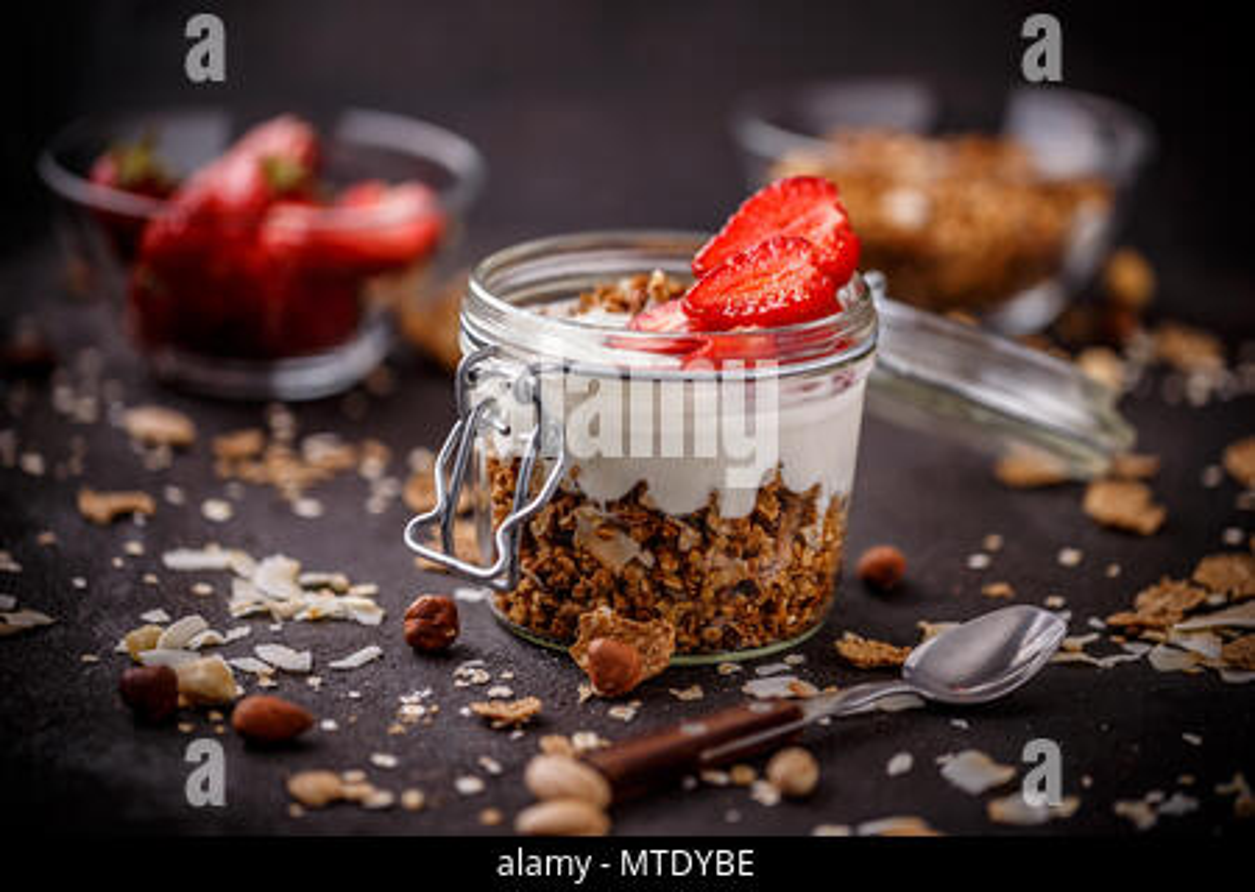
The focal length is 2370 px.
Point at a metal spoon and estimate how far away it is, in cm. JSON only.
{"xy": [773, 723], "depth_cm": 48.2}
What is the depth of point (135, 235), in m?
0.663
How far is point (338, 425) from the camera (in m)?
0.655
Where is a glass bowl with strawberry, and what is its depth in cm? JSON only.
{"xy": [257, 238], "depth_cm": 64.5}
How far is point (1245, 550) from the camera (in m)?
0.582
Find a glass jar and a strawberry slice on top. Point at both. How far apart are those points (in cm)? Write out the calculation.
Glass jar: at (701, 444), depth ≈ 49.6 cm
Strawberry slice on top: at (787, 221), depth ≈ 53.2 cm
Offset in the image plane ≈ 5.4 cm
Depth offset = 53.2 - 49.6 = 3.6 cm
Straight-line distance = sqrt(offset in the image plane^2 + depth offset^2) = sqrt(5.4^2 + 3.6^2) = 6.5 cm
